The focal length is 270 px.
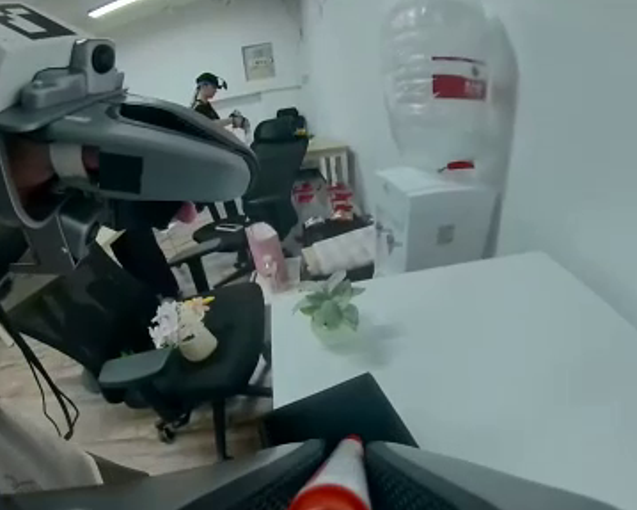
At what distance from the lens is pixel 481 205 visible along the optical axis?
0.685 metres

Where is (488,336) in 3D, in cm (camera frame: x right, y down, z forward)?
(24.9, 11.2, 33.4)

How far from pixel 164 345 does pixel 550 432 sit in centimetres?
84.4

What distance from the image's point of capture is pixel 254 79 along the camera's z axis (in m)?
3.655

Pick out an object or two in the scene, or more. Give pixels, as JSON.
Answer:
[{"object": "black pen holder", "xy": [332, 407]}]

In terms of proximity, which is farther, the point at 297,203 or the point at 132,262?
the point at 297,203

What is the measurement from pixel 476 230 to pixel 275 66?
158.63 inches

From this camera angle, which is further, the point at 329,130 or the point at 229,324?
the point at 329,130

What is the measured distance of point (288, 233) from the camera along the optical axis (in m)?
1.690

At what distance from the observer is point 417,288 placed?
45.2 cm

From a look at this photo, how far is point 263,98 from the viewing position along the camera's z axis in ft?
12.500

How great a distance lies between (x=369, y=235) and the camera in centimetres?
117.3

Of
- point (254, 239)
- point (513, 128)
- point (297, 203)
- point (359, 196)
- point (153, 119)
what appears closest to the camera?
point (153, 119)

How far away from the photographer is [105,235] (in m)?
1.099

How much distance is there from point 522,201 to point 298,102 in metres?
3.995

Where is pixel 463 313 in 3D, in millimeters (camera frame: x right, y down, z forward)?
(230, 87, 382)

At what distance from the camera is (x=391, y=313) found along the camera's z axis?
0.409m

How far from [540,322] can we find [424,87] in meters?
0.574
